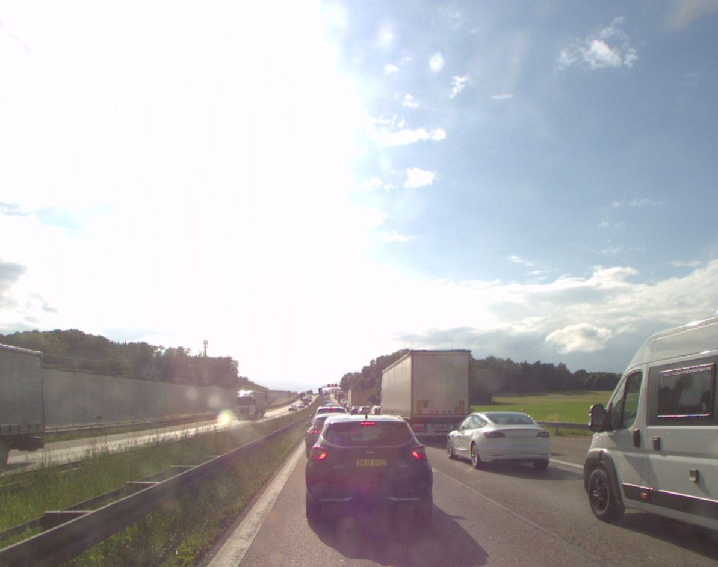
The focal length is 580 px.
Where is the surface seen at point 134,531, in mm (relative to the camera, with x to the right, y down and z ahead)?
(-2424, 2591, 5740)

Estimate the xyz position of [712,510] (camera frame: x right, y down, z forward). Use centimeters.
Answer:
(340, 216, 554)

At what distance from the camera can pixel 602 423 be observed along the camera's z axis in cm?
761

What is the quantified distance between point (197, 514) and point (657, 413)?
540 centimetres

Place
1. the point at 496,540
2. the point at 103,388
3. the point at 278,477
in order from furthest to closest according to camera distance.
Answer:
the point at 103,388
the point at 278,477
the point at 496,540

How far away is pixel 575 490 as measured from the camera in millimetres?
10281

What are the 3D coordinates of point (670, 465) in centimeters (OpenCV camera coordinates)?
(333, 193, 622)

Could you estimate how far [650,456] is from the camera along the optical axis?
21.7 feet

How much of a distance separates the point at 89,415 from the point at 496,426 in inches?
2138

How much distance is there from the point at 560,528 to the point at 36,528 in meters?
5.99

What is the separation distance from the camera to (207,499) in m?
7.70

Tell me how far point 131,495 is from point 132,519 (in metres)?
0.26

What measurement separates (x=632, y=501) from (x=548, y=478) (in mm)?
5384

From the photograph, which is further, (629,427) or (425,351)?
(425,351)

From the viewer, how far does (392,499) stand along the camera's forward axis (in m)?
7.06

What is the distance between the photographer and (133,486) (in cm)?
627

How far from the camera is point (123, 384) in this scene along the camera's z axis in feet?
224

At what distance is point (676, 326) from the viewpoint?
659cm

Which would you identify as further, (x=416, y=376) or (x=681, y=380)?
(x=416, y=376)

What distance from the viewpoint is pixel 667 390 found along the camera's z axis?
6.52 meters

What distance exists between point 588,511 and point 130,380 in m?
71.2

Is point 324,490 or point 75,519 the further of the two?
point 324,490

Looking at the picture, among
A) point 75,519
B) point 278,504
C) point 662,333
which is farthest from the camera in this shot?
point 278,504
